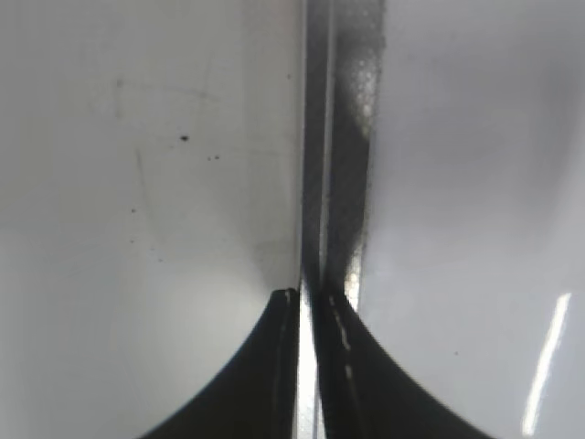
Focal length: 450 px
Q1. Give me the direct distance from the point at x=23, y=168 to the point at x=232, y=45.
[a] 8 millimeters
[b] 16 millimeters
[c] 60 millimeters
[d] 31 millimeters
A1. c

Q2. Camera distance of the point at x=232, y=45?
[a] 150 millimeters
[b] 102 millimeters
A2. b

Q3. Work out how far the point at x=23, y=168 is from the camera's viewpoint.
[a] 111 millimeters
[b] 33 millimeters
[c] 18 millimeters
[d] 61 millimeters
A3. a

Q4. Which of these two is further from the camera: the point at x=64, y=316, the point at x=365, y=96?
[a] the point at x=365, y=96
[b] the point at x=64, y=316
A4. b

